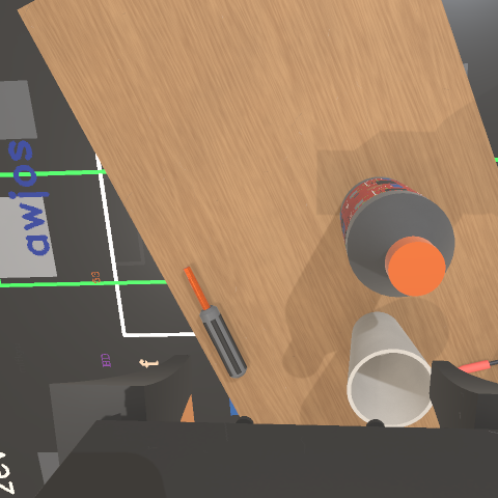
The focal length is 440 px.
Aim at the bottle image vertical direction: Up
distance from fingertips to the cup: 24.2cm
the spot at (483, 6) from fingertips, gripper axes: Right 13.3cm, up 19.0cm and forward 23.0cm
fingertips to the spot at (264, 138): Left 4.2cm, up 9.1cm and forward 23.4cm
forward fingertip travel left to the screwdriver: 22.1cm
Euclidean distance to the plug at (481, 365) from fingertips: 30.2cm
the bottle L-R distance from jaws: Right 4.7cm
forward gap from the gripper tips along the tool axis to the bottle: 9.4cm
